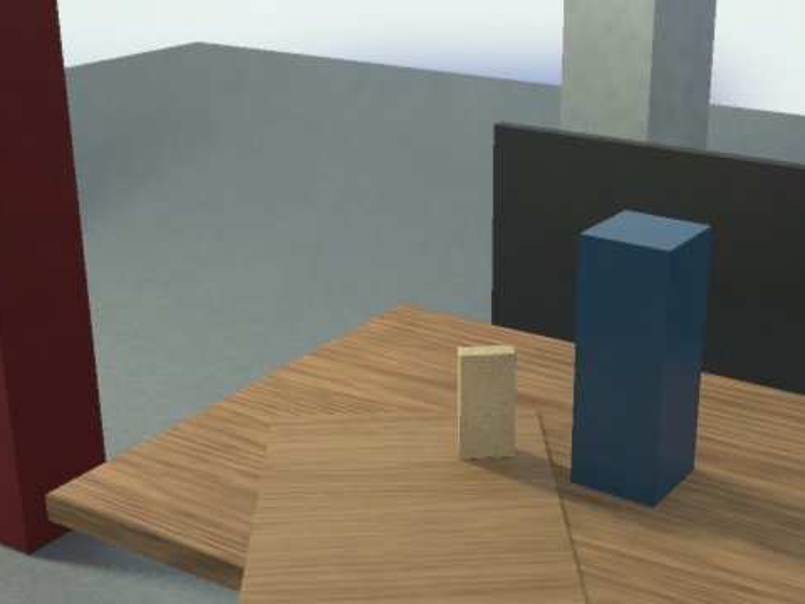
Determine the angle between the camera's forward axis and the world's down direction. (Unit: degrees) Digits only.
69
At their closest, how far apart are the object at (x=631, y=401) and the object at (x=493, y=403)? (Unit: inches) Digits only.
2.5
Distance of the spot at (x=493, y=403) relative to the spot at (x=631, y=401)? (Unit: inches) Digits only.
5.3
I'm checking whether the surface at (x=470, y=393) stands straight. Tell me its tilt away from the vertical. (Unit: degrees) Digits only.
0
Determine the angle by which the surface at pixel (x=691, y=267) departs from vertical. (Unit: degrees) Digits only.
0
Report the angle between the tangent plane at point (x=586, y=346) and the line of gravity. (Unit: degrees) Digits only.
0
